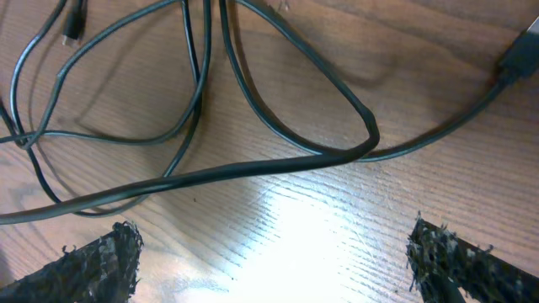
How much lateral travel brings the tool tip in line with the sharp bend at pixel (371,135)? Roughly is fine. Probably 6cm to the right.
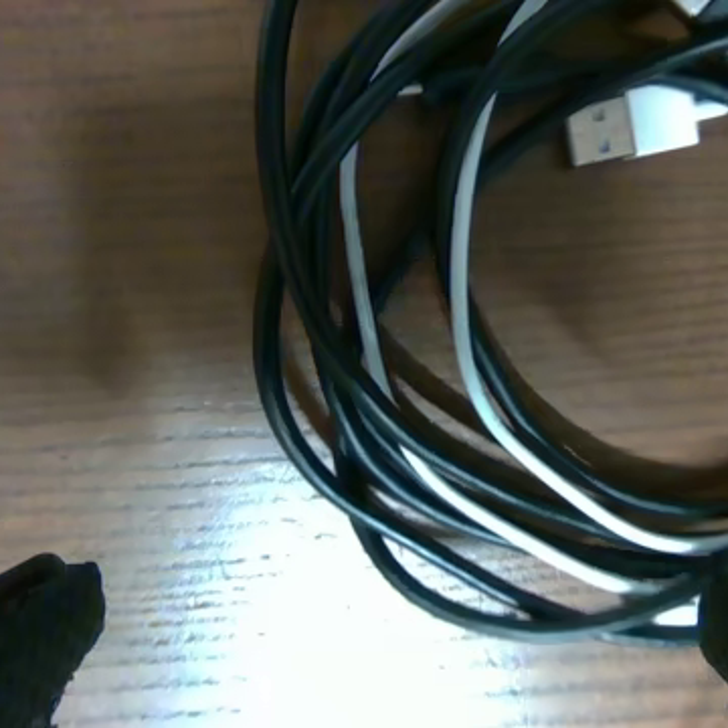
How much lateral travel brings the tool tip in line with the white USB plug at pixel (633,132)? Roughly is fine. Probably 5cm to the right.
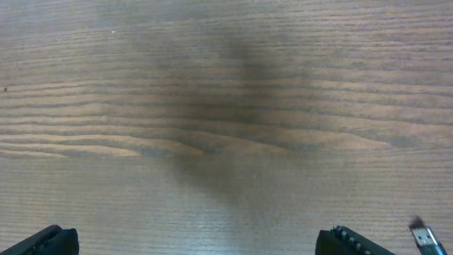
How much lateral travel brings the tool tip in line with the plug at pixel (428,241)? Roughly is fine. Probably 18cm to the right.
